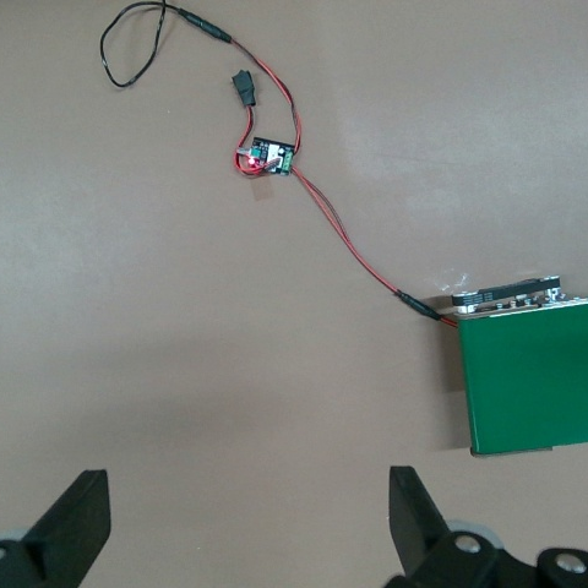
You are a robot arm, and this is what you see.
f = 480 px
What's the minimum gripper opening that fits around the small circuit board @ (271, 153) (centimeters)? Answer: 3.5 cm
What's the span of the small circuit board @ (271, 153) along its longest direction (centimeters)? Answer: 4.9 cm
